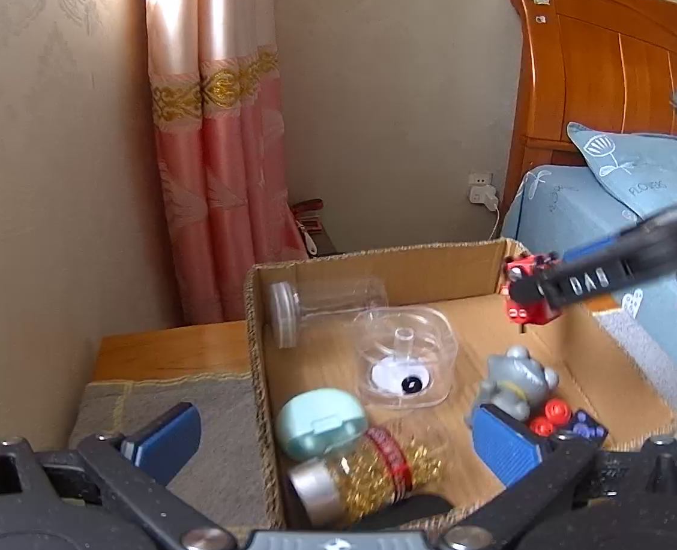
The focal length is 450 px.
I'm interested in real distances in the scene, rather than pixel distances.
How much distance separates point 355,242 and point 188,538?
55.25 inches

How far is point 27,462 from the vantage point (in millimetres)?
73

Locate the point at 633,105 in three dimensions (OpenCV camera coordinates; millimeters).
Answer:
(934, -555, 1126)

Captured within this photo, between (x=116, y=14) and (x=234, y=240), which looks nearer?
(x=116, y=14)

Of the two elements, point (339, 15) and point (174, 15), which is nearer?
point (174, 15)

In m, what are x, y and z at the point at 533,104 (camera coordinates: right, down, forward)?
(0.541, -0.481, 1.101)

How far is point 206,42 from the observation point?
1.628 feet

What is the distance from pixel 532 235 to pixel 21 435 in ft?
4.002

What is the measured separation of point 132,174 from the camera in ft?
1.780

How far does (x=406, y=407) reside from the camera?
0.304m

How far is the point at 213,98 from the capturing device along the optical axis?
1.751 feet

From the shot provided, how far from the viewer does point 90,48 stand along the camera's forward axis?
14.93 inches

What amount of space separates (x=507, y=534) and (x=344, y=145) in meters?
1.292

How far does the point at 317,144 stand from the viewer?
4.148ft

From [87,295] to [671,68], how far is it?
1.733m

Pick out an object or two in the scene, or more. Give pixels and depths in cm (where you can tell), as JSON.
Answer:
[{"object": "pink curtain", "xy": [216, 152], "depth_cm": 57.5}, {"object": "grey mat", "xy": [216, 440], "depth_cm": 29.1}, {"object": "clear jar", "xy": [324, 302]}, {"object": "wooden table", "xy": [174, 350], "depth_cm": 37.8}, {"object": "clear square tub", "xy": [405, 356]}, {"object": "grey figurine", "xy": [516, 380], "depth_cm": 27.5}]

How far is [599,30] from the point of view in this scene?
3.433ft

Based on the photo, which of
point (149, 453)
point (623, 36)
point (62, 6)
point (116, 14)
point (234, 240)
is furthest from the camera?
point (623, 36)
